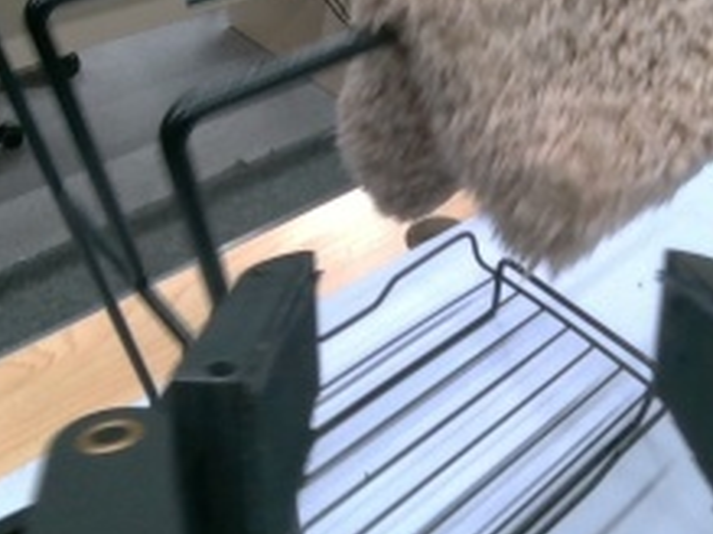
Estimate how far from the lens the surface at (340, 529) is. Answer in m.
0.330 m.
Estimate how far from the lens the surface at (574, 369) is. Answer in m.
0.389 m.
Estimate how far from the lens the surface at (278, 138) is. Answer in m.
1.659 m.
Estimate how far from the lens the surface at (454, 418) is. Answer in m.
0.370 m.
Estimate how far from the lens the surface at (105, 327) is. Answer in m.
0.454 m.
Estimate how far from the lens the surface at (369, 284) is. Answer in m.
0.446 m.
